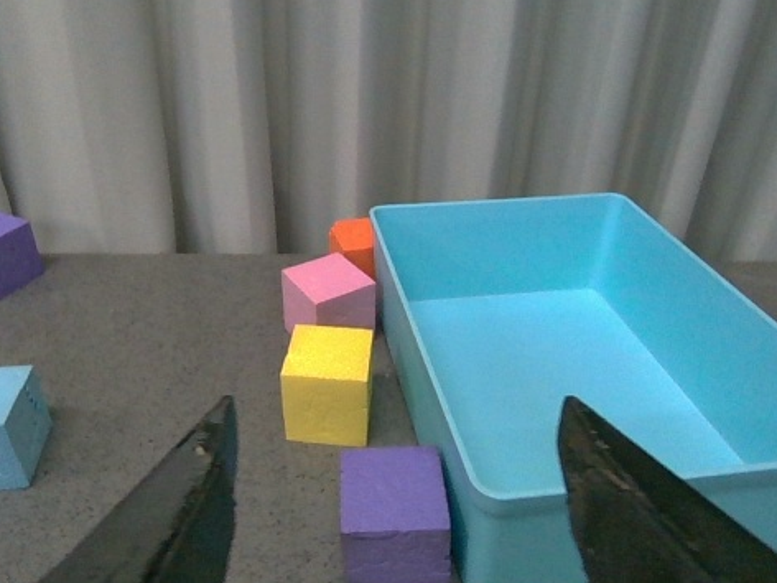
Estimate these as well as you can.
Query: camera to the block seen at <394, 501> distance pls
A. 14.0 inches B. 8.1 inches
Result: A
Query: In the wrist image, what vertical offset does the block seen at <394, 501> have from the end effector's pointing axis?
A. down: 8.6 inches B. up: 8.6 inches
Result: A
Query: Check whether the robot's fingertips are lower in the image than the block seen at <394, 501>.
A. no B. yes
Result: A
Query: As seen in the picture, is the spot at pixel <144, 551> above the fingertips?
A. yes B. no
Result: B
